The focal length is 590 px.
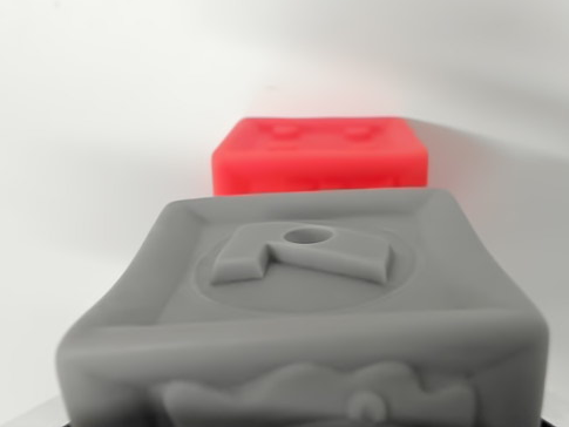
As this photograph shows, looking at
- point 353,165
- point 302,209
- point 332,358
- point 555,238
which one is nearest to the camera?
point 332,358

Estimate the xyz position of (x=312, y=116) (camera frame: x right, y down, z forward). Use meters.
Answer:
(0.009, -0.031, 0.192)

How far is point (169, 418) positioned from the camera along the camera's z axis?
74mm

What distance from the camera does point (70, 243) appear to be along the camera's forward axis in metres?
0.212

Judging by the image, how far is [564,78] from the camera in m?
0.182

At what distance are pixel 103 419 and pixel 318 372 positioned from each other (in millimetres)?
27

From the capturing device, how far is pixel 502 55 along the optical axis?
181 mm

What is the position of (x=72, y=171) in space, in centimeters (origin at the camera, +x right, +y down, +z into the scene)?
(-7.0, -1.4, 20.4)

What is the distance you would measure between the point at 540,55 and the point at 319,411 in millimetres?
151

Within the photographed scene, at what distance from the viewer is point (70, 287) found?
217mm

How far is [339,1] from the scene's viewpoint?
18.0 cm

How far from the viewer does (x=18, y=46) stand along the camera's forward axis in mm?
192

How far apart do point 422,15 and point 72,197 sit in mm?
129

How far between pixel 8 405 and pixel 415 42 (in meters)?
0.198

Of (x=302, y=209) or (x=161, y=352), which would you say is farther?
(x=302, y=209)

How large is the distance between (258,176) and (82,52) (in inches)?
3.31

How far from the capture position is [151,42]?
7.42 inches

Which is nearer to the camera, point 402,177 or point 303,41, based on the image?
point 402,177

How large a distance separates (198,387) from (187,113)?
136 mm

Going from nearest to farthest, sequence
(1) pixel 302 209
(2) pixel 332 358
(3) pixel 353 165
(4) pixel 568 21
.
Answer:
(2) pixel 332 358 < (1) pixel 302 209 < (3) pixel 353 165 < (4) pixel 568 21

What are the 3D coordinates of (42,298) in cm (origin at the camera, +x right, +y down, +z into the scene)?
(-8.5, 3.0, 21.9)

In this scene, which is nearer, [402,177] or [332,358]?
[332,358]

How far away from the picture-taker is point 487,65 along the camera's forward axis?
0.599 feet
